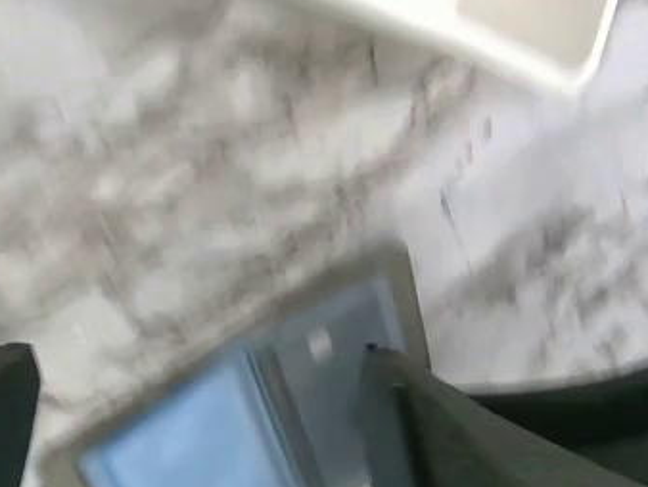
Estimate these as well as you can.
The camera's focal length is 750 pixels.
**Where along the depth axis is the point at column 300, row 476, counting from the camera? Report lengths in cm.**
29.7

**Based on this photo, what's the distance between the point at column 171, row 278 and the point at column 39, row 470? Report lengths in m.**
0.078

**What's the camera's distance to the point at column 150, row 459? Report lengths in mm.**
251

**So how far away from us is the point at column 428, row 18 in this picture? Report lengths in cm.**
20.9

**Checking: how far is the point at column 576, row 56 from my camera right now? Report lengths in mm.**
248

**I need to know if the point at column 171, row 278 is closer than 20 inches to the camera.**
yes

